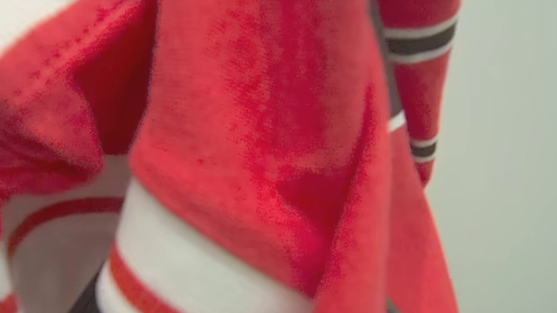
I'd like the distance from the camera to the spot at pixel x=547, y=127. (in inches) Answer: 23.5 inches
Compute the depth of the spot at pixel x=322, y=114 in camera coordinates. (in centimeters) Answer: 7.8 centimeters
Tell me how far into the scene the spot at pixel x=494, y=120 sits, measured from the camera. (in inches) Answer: 24.0 inches
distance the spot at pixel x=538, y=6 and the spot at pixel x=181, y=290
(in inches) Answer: 24.4 inches
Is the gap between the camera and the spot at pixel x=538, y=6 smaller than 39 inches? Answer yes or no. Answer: yes
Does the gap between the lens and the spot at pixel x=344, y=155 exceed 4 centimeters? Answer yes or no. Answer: yes
